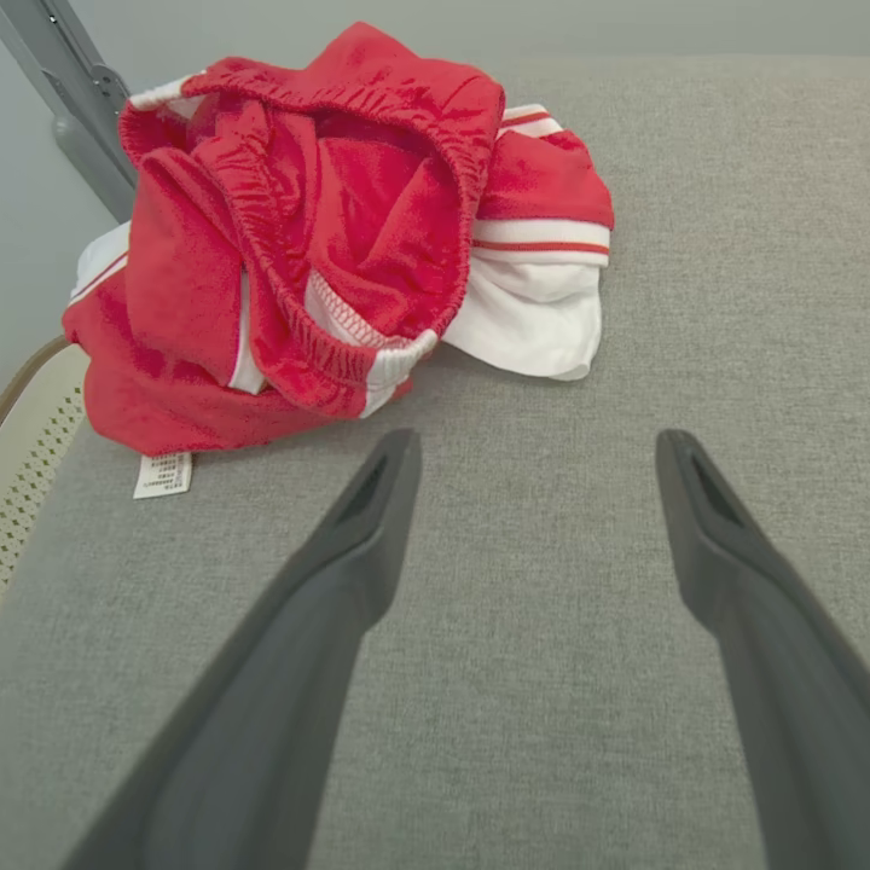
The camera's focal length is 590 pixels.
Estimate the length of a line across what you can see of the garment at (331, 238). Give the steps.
True span: about 23.8 cm
Edges: (63, 315), (593, 164)
Span in pixels = sqrt((593 - 63)^2 + (315 - 164)^2) = 551 px
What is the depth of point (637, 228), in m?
0.291
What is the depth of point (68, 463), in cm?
27.1
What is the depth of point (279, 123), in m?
0.229
